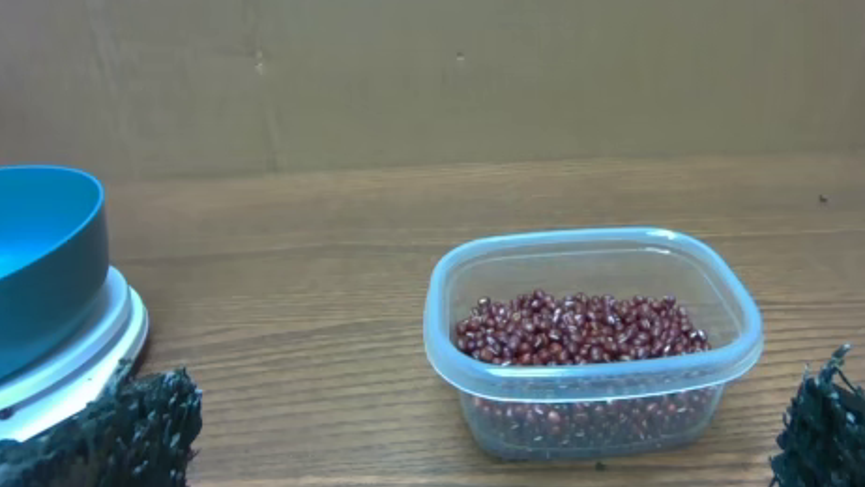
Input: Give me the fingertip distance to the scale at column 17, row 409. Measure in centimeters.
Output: Distance is 33.1 centimeters.
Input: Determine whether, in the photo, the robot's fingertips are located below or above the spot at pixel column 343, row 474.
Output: The robot's fingertips appear above the spot at pixel column 343, row 474 in the photo.
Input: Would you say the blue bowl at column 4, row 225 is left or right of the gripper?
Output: That's left.
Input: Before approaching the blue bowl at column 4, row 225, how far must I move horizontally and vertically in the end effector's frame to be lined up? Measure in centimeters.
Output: Move 31.5 centimeters left and 11.2 centimeters down.
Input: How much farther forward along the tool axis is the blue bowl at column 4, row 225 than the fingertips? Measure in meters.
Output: Approx. 0.264 meters.
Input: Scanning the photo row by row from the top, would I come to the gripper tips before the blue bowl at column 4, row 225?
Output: No.
